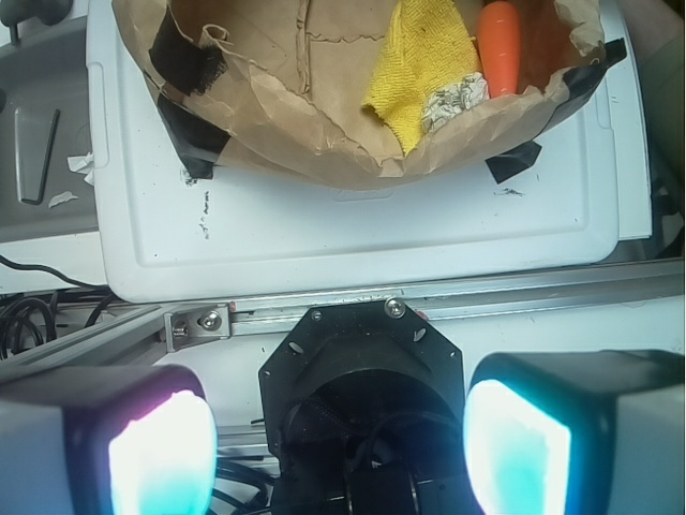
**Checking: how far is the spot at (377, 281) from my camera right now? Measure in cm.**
29.2 cm or so.

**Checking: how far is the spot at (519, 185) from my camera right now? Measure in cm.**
29.2 cm or so.

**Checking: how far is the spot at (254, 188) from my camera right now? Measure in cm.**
29.5 cm or so.

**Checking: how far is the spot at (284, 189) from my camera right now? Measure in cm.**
29.4 cm or so.

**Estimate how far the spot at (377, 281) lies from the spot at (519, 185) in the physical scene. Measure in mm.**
They're about 145 mm apart.

